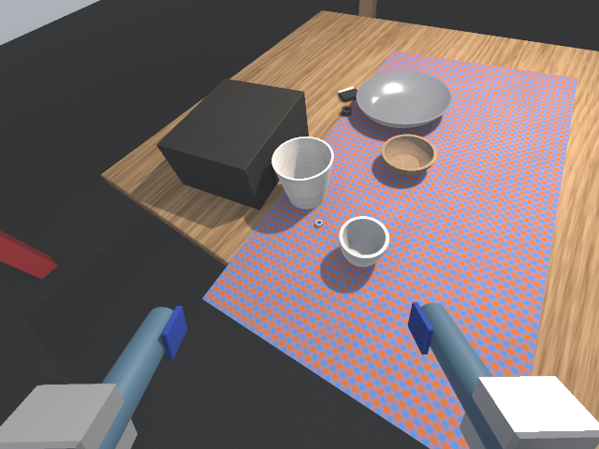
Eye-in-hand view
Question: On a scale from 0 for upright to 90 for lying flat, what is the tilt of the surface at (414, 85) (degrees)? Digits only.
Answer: 50

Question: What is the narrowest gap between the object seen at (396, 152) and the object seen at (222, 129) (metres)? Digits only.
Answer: 0.142

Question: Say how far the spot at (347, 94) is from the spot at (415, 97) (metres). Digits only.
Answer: 0.132

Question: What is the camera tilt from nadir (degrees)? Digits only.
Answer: 34

